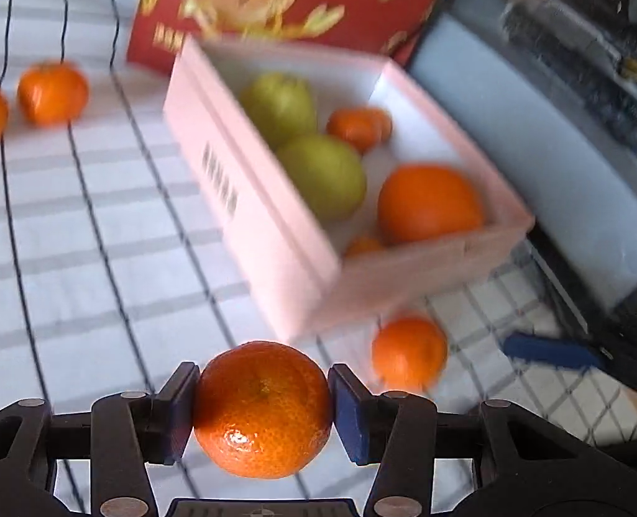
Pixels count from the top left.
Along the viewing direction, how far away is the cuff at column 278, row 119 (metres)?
I don't see a cuff.
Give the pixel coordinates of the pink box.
column 259, row 231
